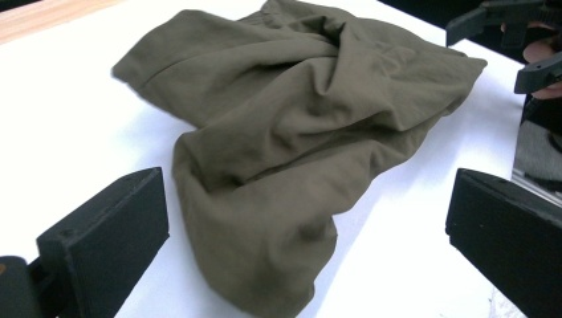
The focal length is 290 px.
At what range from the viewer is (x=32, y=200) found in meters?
0.217

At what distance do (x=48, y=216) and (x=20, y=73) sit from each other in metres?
0.168

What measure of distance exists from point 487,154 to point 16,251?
0.443m

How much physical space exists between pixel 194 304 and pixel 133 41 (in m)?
0.303

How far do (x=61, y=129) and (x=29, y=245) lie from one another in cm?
10.7

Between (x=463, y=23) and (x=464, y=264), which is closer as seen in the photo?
(x=464, y=264)

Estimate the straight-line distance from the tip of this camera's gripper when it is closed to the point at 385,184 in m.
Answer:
0.194

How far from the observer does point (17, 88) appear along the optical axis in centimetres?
27.3

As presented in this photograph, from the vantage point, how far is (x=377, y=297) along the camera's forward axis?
0.218 m

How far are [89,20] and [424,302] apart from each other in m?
0.460

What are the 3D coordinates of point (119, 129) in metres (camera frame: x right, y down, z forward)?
(-0.151, -0.028, 0.268)

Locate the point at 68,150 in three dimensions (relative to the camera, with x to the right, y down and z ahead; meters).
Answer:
(-0.184, -0.008, 0.246)

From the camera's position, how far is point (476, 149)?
33.0cm

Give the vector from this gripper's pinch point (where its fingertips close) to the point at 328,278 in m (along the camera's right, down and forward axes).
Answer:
(0.026, 0.084, 0.106)

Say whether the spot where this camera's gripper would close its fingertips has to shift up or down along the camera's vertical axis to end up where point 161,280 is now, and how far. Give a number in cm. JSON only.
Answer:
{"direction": "down", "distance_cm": 7.7}

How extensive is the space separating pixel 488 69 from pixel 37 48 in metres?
0.584

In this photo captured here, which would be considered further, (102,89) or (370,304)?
(102,89)

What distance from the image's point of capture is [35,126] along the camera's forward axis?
0.253 metres

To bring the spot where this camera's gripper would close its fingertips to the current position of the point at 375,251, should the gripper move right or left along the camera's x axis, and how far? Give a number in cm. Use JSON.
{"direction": "right", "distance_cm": 6.9}

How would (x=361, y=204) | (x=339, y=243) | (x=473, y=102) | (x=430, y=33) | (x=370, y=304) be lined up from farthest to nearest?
(x=430, y=33), (x=473, y=102), (x=361, y=204), (x=339, y=243), (x=370, y=304)

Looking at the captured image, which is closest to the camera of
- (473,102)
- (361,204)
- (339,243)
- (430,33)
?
(339,243)

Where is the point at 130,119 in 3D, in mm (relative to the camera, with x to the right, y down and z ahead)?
(-145, -38, 276)

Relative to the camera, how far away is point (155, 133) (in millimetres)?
273

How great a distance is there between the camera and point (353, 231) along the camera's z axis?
0.811 ft

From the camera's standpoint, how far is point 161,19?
374 millimetres

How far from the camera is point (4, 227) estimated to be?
20.4 centimetres
